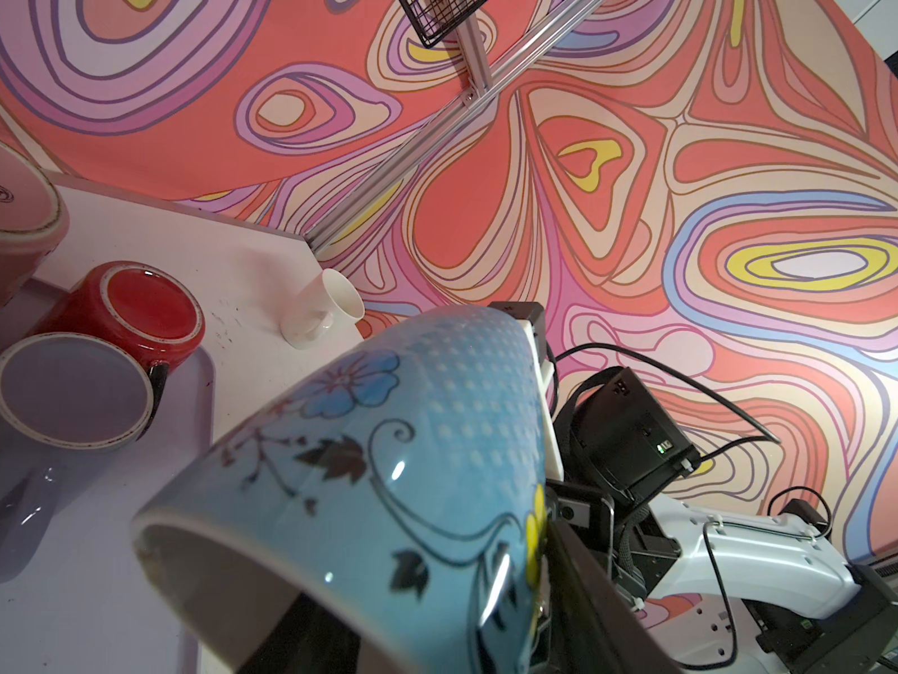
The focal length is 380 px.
<question>Which answer, left or right, is the mistaken side of the gripper where the red mug at (130,305) sits in the camera view? Return JSON.</question>
<answer>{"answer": "right"}</answer>
<question>Which side of the photo, bottom or top, should a crop start from so that the grey-purple mug at (22,433) disappears before the red mug at (130,305)? Return JSON.</question>
<answer>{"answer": "bottom"}</answer>
<question>Hit the red mug at (130,305) sideways toward the farthest side edge of the frame. Which way is that, left or right? Return JSON.</question>
<answer>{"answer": "right"}</answer>
<question>To close the horizontal gap between the grey-purple mug at (22,433) and the gripper by moving only the grey-purple mug at (22,433), should it be shifted left or right? Return JSON.</question>
<answer>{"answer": "right"}</answer>
